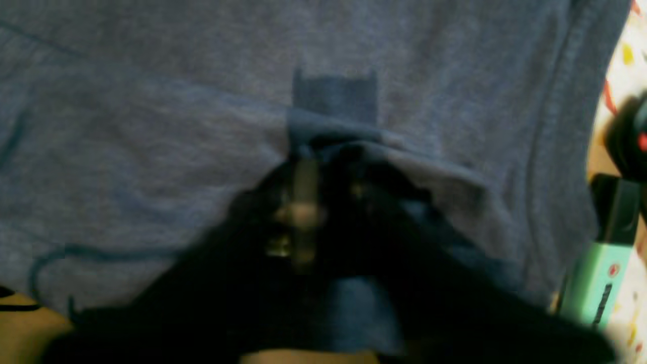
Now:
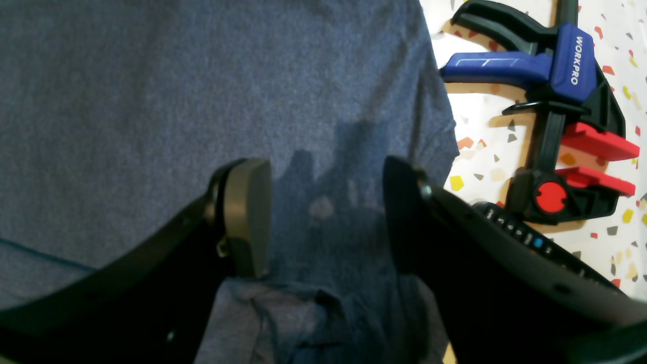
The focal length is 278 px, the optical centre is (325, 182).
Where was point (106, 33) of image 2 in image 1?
out of view
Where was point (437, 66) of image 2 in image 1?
out of view
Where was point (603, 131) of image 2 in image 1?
out of view
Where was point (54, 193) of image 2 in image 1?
out of view
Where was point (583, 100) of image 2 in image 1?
out of view
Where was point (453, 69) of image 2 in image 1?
out of view
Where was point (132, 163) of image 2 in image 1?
out of view
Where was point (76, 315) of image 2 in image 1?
on the gripper
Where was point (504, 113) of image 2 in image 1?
out of view
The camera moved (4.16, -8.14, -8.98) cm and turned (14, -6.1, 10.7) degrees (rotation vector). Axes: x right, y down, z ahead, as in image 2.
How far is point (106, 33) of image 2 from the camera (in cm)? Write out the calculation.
Same point in image 1: out of view, so can't triangulate
Depth ≈ 21.4 cm
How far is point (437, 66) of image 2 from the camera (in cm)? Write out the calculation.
Same point in image 1: out of view, so can't triangulate
Depth ≈ 23.7 cm
